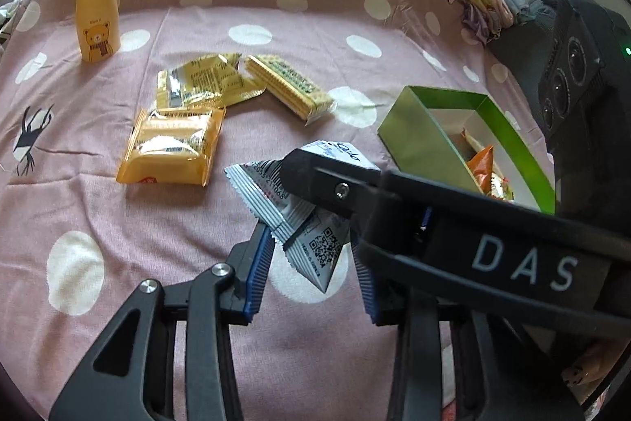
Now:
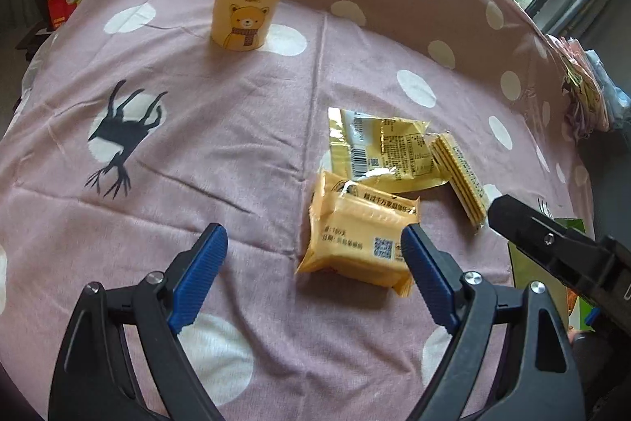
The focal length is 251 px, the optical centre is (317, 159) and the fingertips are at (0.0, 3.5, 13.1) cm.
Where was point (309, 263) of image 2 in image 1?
[124, 172]
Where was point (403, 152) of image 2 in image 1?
[212, 79]
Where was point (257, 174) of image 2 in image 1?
[104, 132]
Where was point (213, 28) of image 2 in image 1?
[81, 52]
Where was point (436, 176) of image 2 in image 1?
[253, 89]
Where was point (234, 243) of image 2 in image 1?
[86, 176]
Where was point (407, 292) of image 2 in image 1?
[208, 180]
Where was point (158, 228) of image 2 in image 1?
[50, 184]
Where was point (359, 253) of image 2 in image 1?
[155, 152]
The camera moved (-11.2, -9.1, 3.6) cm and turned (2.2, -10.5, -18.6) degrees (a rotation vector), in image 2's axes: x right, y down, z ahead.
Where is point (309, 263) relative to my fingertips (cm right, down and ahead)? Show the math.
In image 1: (124, 172)
Lens distortion: too large to triangulate
Estimated depth ≈ 14.3 cm
Right of the camera ≈ -0.5 cm
Down from the camera ≈ 6.3 cm
From the fingertips = (right, down, depth) - fingertips = (-0.5, 6.3, 14.3) - (0.0, 3.5, 13.1) = (-0.5, 2.8, 1.2) cm
Between the fingers? no
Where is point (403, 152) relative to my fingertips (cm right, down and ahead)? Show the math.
In image 1: (212, 79)
Lens distortion: too large to triangulate
Estimated depth ≈ 21.6 cm
Right of the camera ≈ 7.8 cm
Down from the camera ≈ -0.7 cm
From the fingertips = (right, down, depth) - fingertips = (7.8, -0.7, 21.6) - (0.0, 3.5, 13.1) = (7.8, -4.2, 8.5) cm
Between the fingers? no
